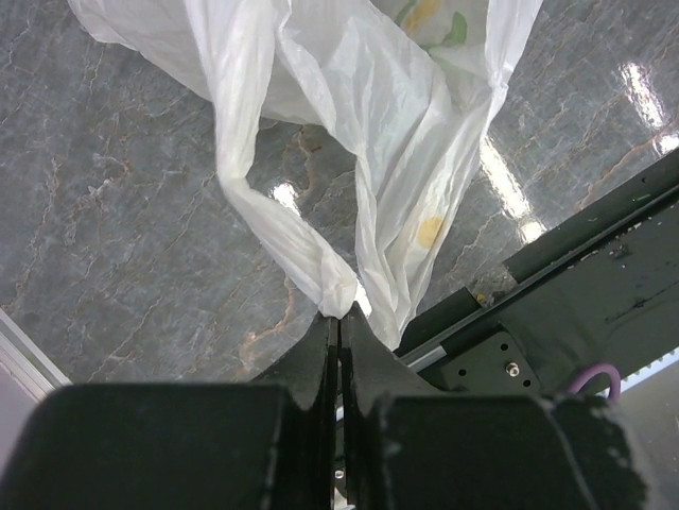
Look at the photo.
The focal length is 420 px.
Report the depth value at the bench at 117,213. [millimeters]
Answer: 317 millimeters
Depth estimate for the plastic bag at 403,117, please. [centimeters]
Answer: 15.3 centimeters
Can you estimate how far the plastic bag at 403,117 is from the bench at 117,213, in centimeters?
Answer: 25.6 centimeters
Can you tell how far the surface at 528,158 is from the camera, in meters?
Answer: 0.314 meters
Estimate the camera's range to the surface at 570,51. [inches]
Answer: 11.7 inches
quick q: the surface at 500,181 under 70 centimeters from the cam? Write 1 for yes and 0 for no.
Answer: 1
